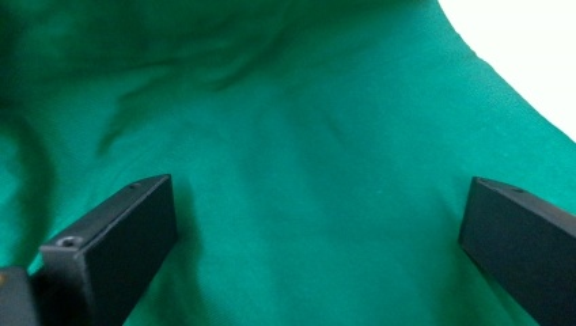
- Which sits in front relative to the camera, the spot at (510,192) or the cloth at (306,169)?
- the spot at (510,192)
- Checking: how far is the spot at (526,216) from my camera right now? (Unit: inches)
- 2.6 inches
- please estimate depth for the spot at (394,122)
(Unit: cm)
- 11.8 centimeters
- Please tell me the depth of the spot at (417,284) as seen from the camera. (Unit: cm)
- 9.1 centimeters
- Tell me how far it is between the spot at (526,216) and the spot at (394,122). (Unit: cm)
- 6.1 centimeters
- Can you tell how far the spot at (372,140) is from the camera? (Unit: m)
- 0.114 meters
